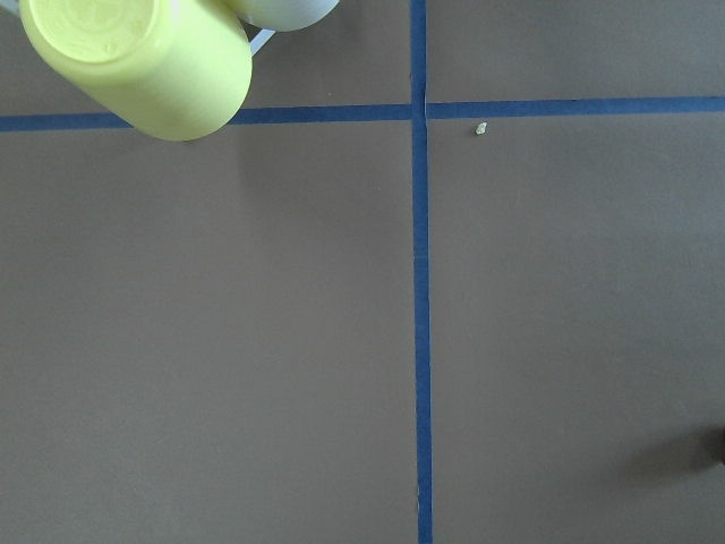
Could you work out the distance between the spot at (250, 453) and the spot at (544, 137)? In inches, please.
approx 11.2 in
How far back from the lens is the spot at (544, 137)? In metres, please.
0.335 m or so.
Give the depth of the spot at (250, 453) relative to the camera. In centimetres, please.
The depth is 35.7 cm.
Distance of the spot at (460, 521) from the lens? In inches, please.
Maybe 14.2 in.
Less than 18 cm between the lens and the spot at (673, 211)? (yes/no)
No
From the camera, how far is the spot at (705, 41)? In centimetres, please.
Maybe 32.7 cm.
